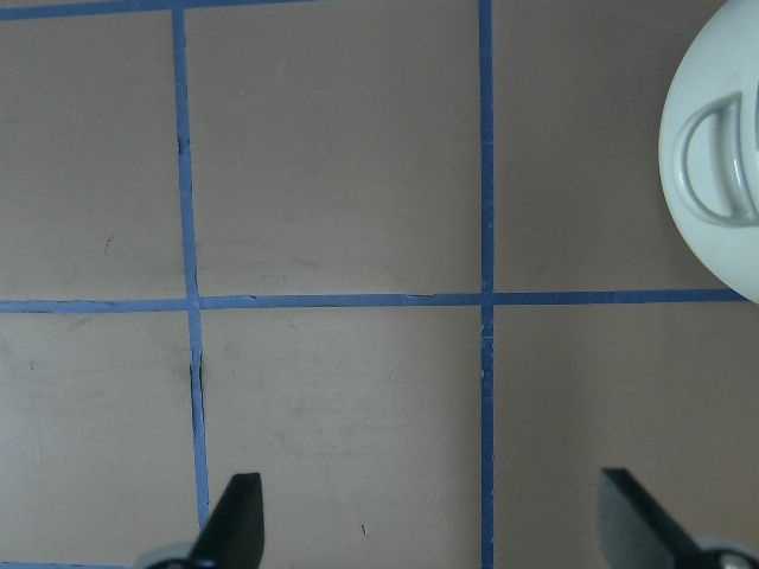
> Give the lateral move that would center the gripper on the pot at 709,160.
6.8 in right
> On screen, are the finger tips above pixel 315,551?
yes
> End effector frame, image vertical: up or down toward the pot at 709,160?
up
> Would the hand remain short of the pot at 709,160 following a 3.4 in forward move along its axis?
yes
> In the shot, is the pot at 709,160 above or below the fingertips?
above
